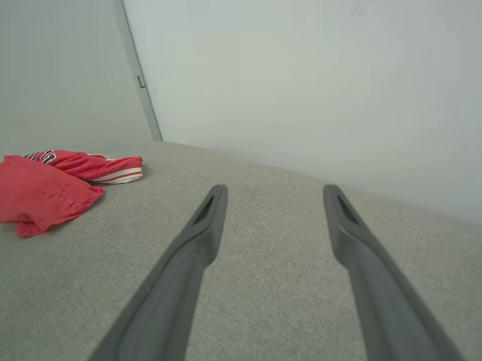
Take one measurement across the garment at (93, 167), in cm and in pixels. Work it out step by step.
Physical size ~ 15.5 cm
Opposite edges: (44, 163), (142, 171)
Size in the image = sqrt((142 - 44)**2 + (171 - 163)**2) = 98 px
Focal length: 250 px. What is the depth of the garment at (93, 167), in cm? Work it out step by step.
Distance from the camera = focal length * physical size / size in the image = 250 * 15.5 / 98 = 39.5 cm
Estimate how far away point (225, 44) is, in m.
0.572
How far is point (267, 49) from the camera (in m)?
0.523
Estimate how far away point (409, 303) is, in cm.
5.9
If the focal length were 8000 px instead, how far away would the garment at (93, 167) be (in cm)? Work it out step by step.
Distance from the camera = focal length * physical size / size in the image = 8000 * 15.5 / 98 = 1265.3 cm
